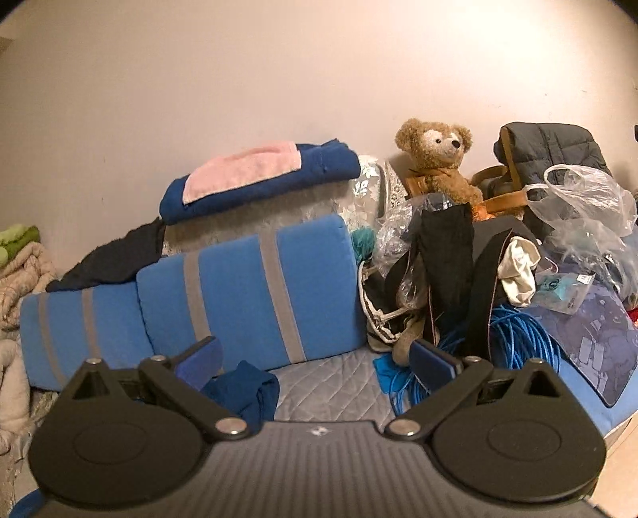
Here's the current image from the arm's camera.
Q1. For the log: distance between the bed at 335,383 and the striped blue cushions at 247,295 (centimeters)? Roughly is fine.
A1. 30

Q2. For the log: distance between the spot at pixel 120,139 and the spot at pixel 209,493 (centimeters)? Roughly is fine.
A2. 119

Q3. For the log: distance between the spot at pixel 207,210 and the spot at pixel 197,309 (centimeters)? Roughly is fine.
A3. 25

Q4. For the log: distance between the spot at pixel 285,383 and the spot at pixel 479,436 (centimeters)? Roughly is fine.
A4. 69

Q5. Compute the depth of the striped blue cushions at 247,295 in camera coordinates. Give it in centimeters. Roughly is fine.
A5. 71

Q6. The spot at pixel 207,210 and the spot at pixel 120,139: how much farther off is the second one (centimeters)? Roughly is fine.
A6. 12

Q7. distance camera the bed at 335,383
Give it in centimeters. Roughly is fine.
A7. 67

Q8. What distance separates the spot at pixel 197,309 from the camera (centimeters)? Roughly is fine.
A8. 71

